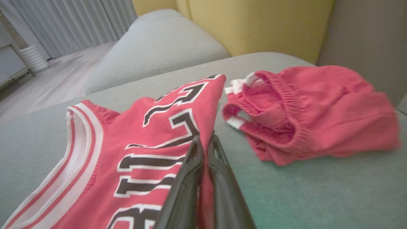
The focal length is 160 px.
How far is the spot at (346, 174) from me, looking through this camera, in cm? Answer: Approx. 14.5 cm.
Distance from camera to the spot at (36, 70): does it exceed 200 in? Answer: Nope.
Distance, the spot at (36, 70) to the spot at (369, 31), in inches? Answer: Approx. 147.4 in.
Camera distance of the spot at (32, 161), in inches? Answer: Approx. 8.3 in.
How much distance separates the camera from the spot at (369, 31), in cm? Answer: Approx. 40.8 cm.
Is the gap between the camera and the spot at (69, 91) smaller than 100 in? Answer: Yep.
